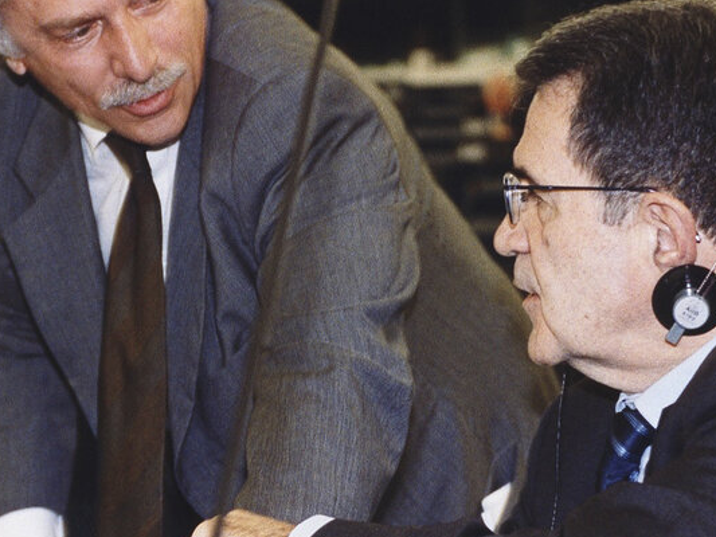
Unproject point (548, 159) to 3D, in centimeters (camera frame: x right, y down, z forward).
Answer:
(15, -9, 128)

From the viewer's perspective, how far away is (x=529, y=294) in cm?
134

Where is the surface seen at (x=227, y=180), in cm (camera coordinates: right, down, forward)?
(-13, -9, 162)

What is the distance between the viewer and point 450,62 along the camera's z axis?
12752mm

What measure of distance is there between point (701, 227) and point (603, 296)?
0.09 m

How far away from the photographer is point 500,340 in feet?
6.04

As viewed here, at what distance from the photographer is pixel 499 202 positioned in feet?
21.9

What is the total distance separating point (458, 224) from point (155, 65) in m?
0.44

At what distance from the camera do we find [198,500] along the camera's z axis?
1.72 meters

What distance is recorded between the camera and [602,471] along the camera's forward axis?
4.46 feet

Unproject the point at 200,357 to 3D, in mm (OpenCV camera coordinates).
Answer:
(-163, 93, 1700)

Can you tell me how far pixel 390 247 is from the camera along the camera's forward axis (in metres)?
1.56

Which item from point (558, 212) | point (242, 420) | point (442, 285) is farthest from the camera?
point (442, 285)

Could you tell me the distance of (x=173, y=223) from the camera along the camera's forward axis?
1.70 metres

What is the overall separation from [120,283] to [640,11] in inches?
27.5

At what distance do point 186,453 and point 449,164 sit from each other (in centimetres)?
638

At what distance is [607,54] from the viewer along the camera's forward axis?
1263 millimetres

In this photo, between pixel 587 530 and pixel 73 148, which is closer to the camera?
pixel 587 530

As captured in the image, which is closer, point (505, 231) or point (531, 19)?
point (505, 231)

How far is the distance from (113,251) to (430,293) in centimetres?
35

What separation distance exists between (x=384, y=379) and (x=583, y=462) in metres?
0.22

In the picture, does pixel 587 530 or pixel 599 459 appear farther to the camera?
pixel 599 459

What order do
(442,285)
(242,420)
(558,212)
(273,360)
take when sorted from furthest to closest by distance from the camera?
(442,285), (273,360), (558,212), (242,420)
